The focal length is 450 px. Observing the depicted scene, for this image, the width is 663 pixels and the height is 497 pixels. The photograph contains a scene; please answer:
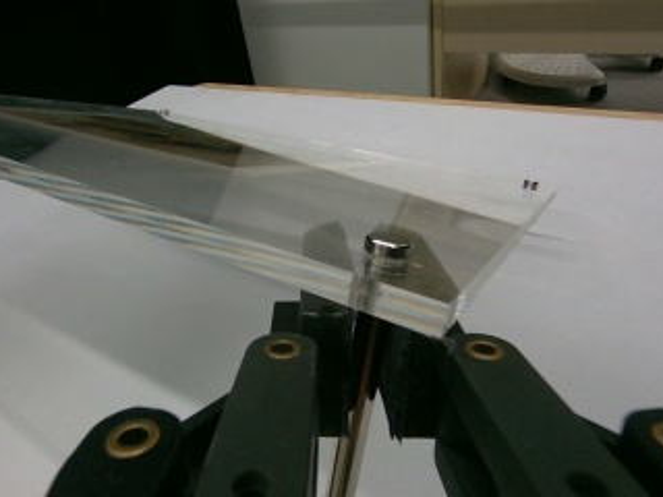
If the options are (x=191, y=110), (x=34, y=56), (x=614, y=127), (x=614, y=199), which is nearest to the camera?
(x=614, y=199)

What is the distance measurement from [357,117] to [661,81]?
1.712 meters

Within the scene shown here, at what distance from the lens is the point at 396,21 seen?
4.523ft

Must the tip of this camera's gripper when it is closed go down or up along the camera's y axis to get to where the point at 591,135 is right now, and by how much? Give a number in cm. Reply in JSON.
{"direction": "up", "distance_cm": 9.6}

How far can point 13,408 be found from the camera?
9.30 inches

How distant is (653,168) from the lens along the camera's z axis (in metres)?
0.316

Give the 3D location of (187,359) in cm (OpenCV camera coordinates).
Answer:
(-8.0, 6.1, 24.7)

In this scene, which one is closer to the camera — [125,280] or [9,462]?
[9,462]

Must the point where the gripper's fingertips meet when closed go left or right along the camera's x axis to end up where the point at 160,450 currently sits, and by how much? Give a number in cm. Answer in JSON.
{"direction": "left", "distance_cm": 2.5}

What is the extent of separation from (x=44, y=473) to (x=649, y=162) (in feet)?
1.352

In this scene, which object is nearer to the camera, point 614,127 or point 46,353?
point 46,353

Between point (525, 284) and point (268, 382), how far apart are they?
0.224 meters

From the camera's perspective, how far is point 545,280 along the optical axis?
0.830ft

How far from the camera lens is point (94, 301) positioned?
0.297 metres

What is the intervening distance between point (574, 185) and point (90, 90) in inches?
43.32

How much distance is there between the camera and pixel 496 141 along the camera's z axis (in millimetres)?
377

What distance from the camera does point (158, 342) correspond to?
259 millimetres

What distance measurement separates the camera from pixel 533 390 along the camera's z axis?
6.1 cm

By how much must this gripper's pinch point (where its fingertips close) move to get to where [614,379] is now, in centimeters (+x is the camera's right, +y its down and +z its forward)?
(12.0, 5.2, 9.0)

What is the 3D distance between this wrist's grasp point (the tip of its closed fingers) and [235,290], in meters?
0.184

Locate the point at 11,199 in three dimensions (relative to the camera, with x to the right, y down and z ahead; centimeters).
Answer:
(-31.8, -4.8, 43.4)

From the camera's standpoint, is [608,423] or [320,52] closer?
[608,423]

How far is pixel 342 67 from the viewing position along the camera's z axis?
5.051ft

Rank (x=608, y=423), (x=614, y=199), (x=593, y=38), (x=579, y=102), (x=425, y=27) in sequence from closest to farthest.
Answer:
(x=608, y=423)
(x=614, y=199)
(x=593, y=38)
(x=425, y=27)
(x=579, y=102)

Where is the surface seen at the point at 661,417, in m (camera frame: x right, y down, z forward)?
(0.041, 0.021, 0.058)

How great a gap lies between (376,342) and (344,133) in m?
0.370

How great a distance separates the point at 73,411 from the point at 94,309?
0.254 feet
